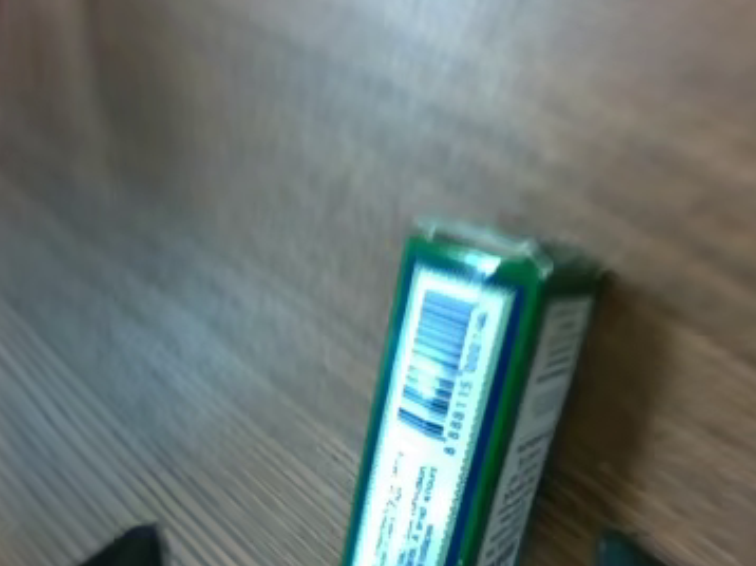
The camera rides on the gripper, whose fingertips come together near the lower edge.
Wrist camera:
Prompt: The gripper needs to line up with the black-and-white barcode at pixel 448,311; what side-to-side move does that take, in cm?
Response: right: 1.1 centimetres

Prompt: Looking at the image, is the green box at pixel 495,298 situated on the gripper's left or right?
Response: right

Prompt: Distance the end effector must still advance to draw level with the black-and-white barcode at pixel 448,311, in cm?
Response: 2.7 centimetres

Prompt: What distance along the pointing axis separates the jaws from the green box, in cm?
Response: 2.4 centimetres

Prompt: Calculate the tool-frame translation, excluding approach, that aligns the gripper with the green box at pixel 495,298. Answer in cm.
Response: right: 1.8 centimetres; up: 2.9 centimetres

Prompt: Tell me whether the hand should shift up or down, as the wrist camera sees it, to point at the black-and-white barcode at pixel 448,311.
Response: up

